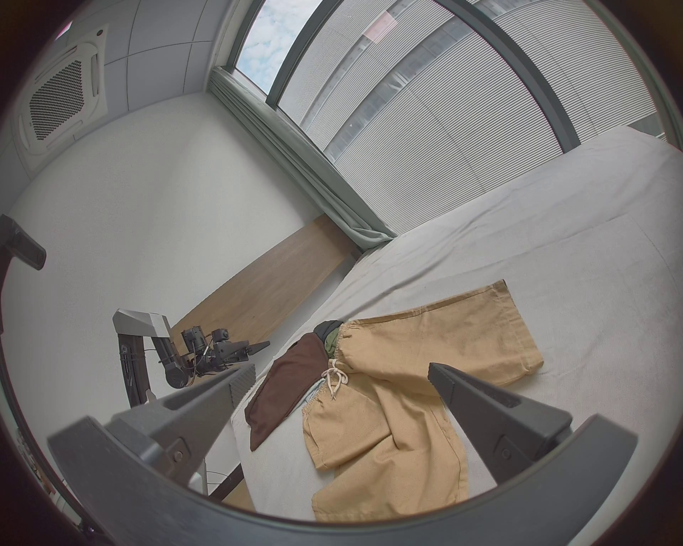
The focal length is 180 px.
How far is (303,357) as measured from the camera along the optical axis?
1.970 ft

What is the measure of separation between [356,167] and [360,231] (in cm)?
47.2

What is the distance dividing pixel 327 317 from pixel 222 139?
1667mm

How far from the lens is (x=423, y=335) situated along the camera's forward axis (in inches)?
15.06

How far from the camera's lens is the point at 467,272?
0.443 meters

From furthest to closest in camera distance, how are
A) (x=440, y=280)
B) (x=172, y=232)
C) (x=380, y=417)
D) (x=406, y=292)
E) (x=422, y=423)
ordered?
1. (x=172, y=232)
2. (x=406, y=292)
3. (x=440, y=280)
4. (x=380, y=417)
5. (x=422, y=423)

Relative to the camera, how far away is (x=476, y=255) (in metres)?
0.467

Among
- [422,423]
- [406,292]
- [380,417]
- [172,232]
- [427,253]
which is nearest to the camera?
[422,423]

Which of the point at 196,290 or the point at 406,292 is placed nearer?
the point at 406,292

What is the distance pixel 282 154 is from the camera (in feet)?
4.152

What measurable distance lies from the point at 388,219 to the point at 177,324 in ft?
4.843

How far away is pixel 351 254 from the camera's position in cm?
151.4

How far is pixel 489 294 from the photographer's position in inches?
12.62

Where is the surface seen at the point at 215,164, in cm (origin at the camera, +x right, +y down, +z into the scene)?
(-96.1, -83.0, 111.2)

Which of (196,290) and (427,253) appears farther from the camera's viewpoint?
(196,290)

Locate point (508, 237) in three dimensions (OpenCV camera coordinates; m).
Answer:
(0.474, -0.101, 0.406)

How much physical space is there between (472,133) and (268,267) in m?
1.419

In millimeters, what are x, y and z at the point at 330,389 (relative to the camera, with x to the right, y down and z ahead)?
(-26, 286, 410)

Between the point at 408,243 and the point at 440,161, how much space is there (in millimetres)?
533

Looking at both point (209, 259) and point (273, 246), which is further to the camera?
point (273, 246)

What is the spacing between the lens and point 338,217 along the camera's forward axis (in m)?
1.349

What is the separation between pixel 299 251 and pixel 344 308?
0.615 metres

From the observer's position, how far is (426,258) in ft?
2.251
